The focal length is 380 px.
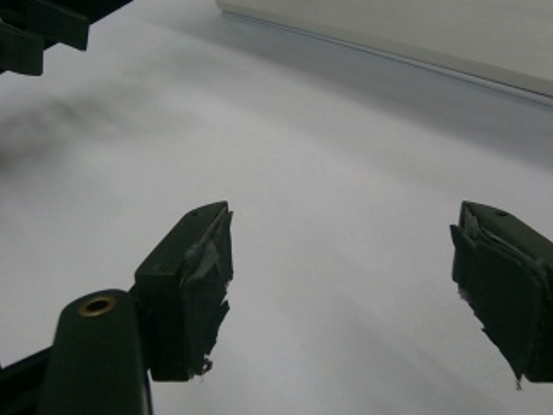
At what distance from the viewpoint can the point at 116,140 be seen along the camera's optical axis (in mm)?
303

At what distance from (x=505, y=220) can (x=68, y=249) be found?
9.52 inches

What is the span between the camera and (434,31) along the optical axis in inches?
9.74

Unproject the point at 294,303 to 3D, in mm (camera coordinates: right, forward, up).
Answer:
(9, 174, -44)

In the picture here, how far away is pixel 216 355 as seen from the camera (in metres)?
0.17

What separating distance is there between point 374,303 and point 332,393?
0.133 ft

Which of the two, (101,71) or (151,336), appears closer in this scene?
(151,336)

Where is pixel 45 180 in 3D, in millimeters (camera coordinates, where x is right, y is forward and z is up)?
(-171, 296, 20)

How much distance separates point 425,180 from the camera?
194mm

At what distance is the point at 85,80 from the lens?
385 millimetres

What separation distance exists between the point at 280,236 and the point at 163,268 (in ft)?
0.43

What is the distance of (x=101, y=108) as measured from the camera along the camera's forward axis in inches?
13.43

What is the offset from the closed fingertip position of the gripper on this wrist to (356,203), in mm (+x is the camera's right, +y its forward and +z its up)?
(24, 87, 9)

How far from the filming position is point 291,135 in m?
0.25

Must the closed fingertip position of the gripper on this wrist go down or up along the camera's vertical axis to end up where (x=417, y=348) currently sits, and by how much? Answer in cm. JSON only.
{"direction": "down", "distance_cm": 5.0}

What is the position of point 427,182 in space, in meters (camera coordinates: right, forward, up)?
(0.080, 0.192, 0.013)

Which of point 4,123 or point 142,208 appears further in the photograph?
point 4,123

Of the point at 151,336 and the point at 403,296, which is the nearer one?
the point at 151,336

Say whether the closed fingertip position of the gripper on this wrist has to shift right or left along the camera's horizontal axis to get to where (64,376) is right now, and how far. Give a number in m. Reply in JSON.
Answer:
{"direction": "left", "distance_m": 0.049}

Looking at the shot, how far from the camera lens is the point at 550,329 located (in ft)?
0.21

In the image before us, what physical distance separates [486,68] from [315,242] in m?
0.15

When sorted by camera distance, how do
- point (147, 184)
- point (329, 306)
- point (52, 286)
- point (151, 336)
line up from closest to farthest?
1. point (151, 336)
2. point (329, 306)
3. point (52, 286)
4. point (147, 184)

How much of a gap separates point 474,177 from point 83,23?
28.1 centimetres

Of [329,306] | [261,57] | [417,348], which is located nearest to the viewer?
[417,348]

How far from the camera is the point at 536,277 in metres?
0.07

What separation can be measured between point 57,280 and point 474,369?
22.1cm

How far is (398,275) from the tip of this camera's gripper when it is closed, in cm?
7.0
